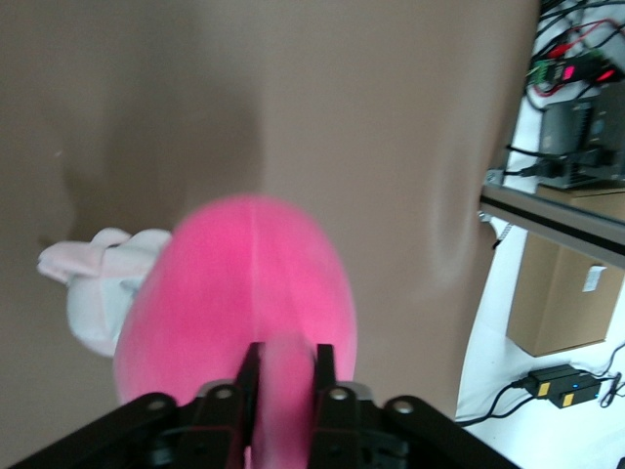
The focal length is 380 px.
which one closer to camera, the point at column 508, row 338 or the point at column 20, row 46? Return JSON.

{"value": "point at column 20, row 46"}

Tell me the distance from the viewpoint to the cardboard box. [inches] Return JSON.

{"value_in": 24.4}

What is the distance between the camera and the point at column 160, row 187? [inches] Return JSON.

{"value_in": 17.3}

does the black power adapter near column 561, row 383 sit further than 60 in away from the lens
Return JSON.

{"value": false}

